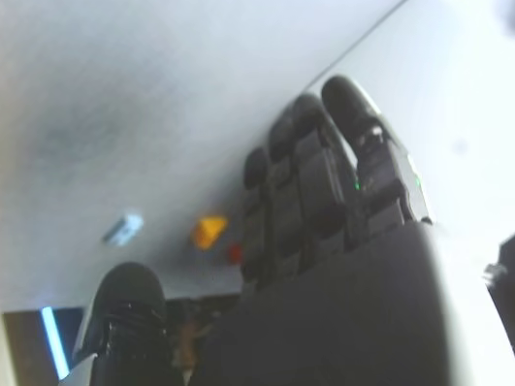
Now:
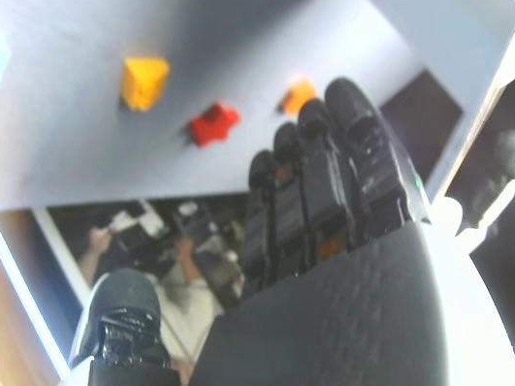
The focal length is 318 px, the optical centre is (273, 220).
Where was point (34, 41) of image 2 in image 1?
[156, 216]
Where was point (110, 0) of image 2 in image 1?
[203, 195]
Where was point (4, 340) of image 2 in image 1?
out of view
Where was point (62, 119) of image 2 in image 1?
[151, 253]
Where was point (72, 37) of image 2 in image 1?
[176, 212]
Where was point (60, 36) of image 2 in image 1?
[170, 213]
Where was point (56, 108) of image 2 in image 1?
[151, 247]
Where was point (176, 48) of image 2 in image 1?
[232, 211]
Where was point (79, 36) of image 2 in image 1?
[180, 212]
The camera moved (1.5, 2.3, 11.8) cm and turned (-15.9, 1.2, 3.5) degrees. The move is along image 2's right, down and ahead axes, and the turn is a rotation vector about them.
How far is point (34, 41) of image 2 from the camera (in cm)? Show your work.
Match in image 1: (156, 216)
Lens distortion: small
With the camera's turn undone = (156, 216) rotated by (15.9, -1.2, -3.5) degrees = (141, 133)
Parallax in x = 141 - 34 = 107 px
Pixels from centre = 141 - 273 = -132 px
Depth = (focal length · move right - pixels from centre · move ahead) / parallax = (318 · 1.5 - (-132) · 11.8) / 107 = (477 - (-1557.6)) / 107 = 2034.6 / 107 = 19.0 cm
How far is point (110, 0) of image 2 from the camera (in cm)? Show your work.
Match in image 1: (203, 195)
Lens distortion: small
With the camera's turn undone = (203, 195) rotated by (15.9, -1.2, -3.5) degrees = (187, 106)
Parallax in y = 106 - 0 = 106 px
Pixels from centre = 106 - 220 = -114 px
Depth = (focal length · move down - pixels from centre · move ahead) / parallax = (318 · 2.3 - (-114) · 11.8) / 106 = (731.4 - (-1345.2)) / 106 = 2076.6 / 106 = 19.6 cm
